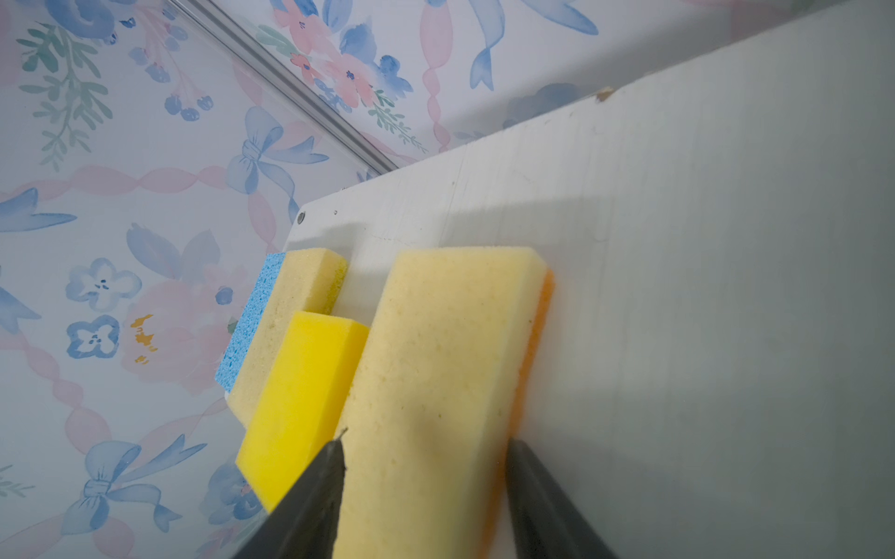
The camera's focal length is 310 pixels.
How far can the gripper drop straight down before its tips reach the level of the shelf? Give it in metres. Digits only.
0.025
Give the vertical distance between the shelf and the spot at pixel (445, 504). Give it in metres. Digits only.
0.020
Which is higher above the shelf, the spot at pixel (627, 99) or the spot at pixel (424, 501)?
spot at pixel (424, 501)
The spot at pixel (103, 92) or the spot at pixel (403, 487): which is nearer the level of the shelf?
spot at pixel (403, 487)
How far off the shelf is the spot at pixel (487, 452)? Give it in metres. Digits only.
0.015
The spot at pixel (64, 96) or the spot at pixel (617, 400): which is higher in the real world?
spot at pixel (64, 96)
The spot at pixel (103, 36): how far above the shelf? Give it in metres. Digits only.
0.243
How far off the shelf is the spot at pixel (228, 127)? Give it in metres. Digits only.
0.079
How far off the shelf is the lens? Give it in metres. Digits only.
0.104
